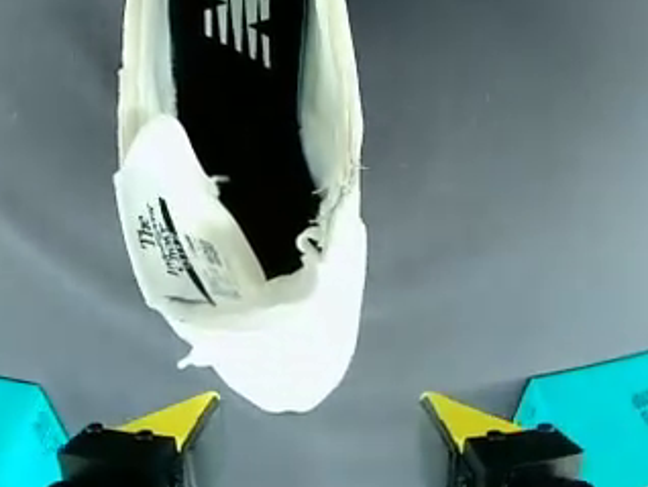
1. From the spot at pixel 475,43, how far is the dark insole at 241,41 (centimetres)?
12.7 centimetres.
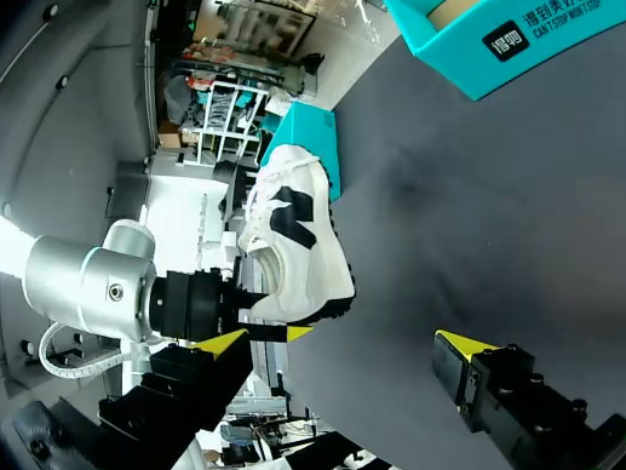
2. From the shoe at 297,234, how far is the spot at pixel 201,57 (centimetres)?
343.7 centimetres.
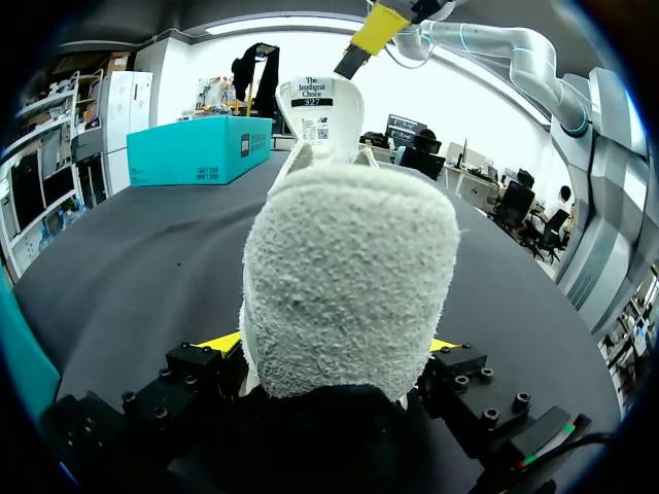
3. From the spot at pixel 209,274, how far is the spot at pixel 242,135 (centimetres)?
37.4 centimetres.
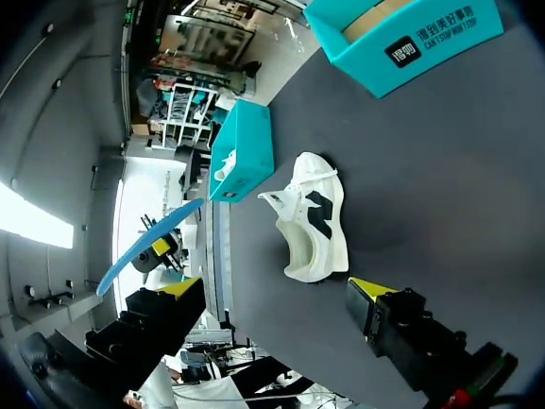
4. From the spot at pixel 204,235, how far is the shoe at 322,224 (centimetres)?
147.0 centimetres.
